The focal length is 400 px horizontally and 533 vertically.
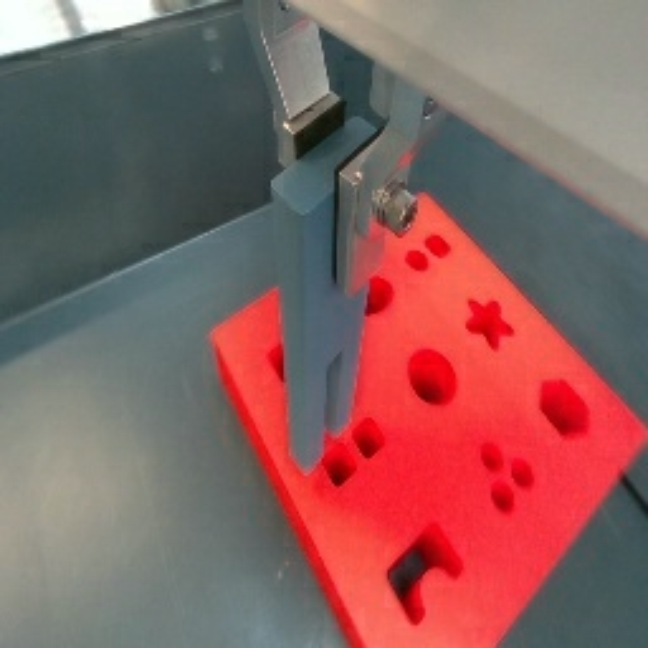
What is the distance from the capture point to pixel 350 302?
0.171 metres

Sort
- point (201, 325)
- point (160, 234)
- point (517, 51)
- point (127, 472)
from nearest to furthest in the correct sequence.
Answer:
point (517, 51)
point (127, 472)
point (201, 325)
point (160, 234)

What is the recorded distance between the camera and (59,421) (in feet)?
1.029

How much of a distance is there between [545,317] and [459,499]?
0.589 feet

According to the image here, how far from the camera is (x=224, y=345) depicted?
0.294 metres

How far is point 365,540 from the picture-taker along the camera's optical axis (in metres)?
0.236

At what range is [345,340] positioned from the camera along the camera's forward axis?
0.186m

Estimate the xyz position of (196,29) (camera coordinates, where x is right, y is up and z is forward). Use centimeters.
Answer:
(-10.3, 18.9, 33.5)

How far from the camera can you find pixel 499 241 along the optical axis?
15.06 inches

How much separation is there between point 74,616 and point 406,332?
0.888 ft

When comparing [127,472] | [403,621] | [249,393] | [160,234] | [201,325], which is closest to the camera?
[403,621]

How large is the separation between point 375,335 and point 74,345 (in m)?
0.263

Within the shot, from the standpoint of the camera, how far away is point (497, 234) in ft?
1.260

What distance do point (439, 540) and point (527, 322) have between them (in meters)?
0.156

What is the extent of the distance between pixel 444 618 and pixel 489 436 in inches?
3.78

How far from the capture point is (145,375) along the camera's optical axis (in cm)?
33.6

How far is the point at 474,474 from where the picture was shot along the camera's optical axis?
0.258 metres

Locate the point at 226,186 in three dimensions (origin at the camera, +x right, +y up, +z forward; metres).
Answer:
(-0.092, 0.106, 0.405)

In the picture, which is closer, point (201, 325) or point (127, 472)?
point (127, 472)

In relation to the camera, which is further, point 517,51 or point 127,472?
point 127,472

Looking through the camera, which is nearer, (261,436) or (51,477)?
(261,436)

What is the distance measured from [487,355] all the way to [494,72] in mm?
260

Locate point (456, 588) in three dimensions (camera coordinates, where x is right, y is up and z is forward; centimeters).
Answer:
(8.1, -11.5, 22.6)
